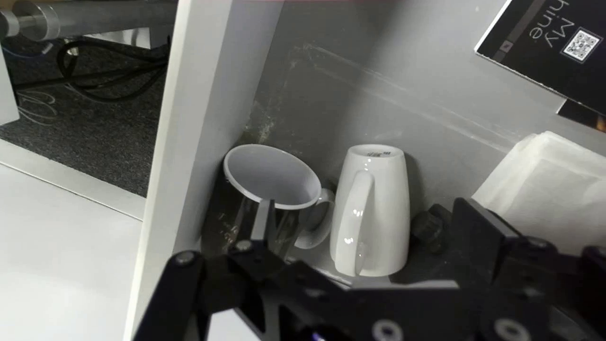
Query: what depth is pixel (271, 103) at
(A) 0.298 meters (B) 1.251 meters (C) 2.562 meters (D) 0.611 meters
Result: (A) 0.298 meters
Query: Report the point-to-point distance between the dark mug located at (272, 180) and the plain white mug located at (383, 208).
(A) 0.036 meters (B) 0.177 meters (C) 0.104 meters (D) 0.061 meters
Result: (C) 0.104 meters
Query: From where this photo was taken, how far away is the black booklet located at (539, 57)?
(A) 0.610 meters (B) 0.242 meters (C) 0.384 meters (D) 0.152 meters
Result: (B) 0.242 meters
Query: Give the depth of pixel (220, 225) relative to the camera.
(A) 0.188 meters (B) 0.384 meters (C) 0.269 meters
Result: (C) 0.269 meters
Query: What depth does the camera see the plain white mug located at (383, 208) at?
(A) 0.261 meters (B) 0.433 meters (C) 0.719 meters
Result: (A) 0.261 meters
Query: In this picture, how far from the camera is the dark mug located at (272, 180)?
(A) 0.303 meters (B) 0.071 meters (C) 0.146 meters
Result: (A) 0.303 meters
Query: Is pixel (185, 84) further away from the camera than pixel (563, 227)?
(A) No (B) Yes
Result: (A) No
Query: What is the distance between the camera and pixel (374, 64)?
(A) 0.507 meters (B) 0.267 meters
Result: (B) 0.267 meters
